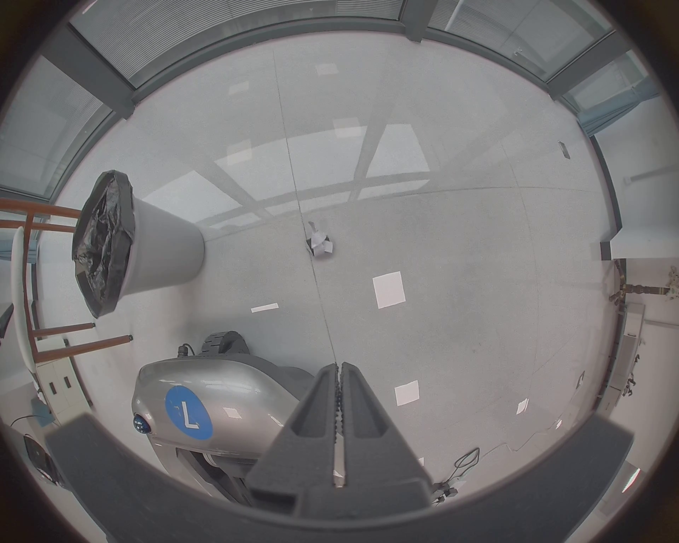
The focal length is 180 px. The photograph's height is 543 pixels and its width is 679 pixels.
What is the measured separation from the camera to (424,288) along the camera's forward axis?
1.498 ft

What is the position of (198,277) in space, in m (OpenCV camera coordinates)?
(-0.387, 0.017, 0.428)

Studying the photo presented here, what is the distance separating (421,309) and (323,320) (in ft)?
0.852

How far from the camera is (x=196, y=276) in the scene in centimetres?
42.7

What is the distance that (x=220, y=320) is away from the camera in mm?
432

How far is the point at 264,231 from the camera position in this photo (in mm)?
437

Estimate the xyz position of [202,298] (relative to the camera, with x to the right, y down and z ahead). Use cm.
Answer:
(-37.8, 7.5, 42.9)

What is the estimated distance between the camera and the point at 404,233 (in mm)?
452

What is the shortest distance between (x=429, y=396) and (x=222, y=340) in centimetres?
60.3

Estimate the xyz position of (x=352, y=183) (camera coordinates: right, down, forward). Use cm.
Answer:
(3.6, -22.7, 44.5)

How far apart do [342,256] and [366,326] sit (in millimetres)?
187

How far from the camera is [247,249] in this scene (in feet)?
1.427

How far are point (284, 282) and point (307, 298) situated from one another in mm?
69

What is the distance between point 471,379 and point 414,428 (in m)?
0.252

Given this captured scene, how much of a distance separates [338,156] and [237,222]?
323mm

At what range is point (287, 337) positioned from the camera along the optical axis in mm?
442

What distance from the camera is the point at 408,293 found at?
0.455 m

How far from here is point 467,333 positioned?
0.465 meters
